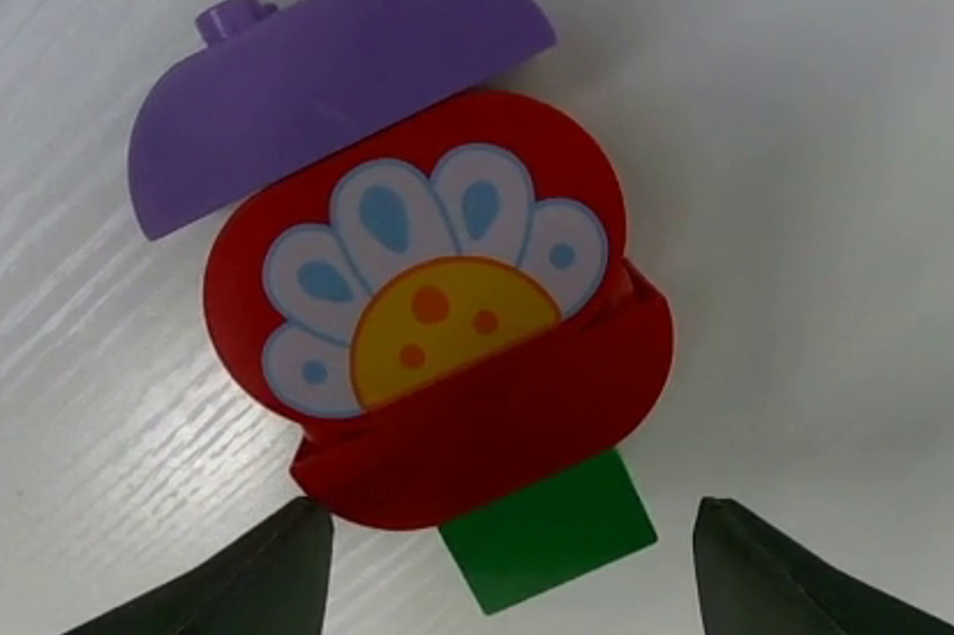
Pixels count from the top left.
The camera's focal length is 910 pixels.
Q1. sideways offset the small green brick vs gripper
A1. 1.1 centimeters right.

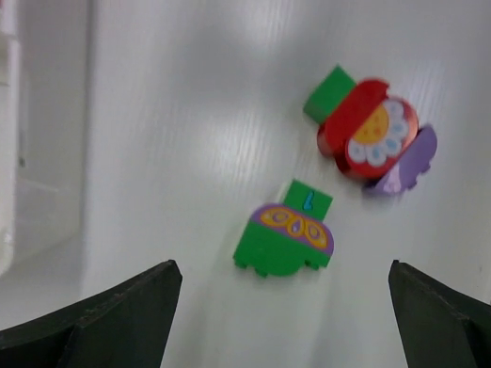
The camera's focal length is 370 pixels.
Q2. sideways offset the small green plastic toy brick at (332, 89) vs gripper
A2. 3.1 centimeters right.

